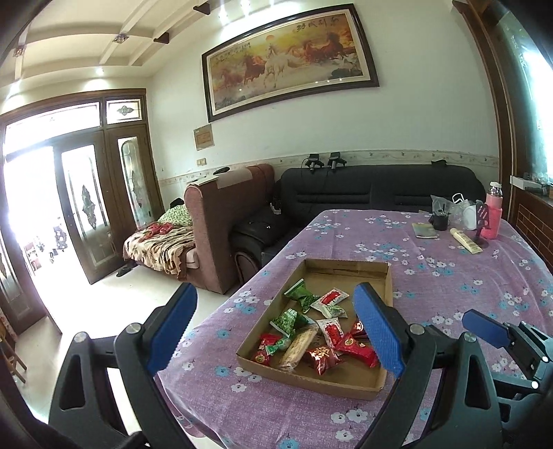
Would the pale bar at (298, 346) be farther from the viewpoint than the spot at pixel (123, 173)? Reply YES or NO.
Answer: NO.
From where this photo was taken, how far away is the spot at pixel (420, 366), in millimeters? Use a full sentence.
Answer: In this image, the depth of the spot at pixel (420, 366) is roughly 48 millimeters.
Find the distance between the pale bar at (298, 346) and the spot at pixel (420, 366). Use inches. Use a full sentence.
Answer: A string stretched from the pale bar at (298, 346) to the spot at pixel (420, 366) would measure 10.1 inches.
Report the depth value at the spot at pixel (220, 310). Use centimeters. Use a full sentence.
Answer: The range from the camera to the spot at pixel (220, 310) is 40.0 centimeters.
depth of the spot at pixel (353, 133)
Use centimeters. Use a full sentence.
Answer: From the lens, the spot at pixel (353, 133) is about 164.8 centimeters away.
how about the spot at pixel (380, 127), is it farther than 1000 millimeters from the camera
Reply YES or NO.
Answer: YES.
